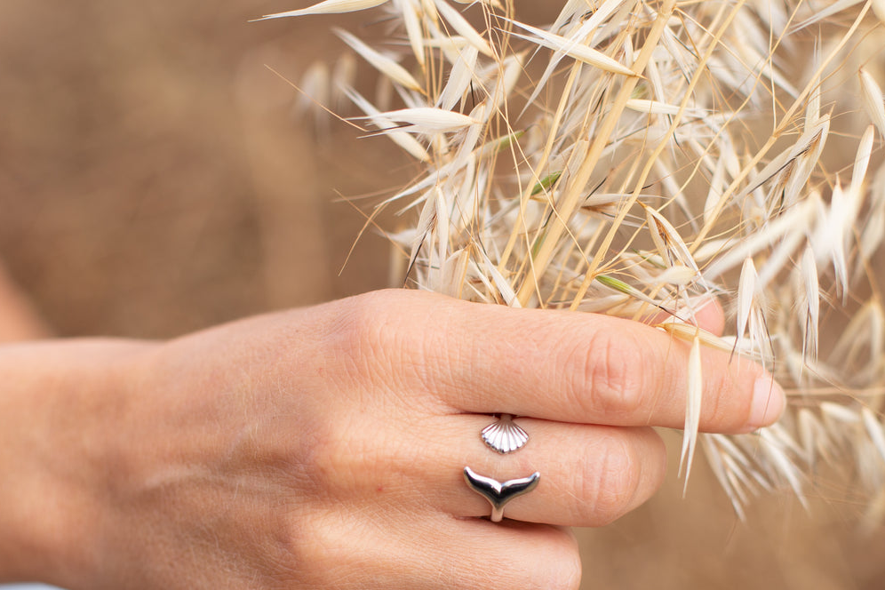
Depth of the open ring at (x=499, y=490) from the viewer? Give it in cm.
roughly 19.6 centimetres
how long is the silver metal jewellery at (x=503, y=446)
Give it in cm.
roughly 2.1 centimetres
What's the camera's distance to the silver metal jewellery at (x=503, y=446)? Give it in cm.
roughly 19.6 centimetres
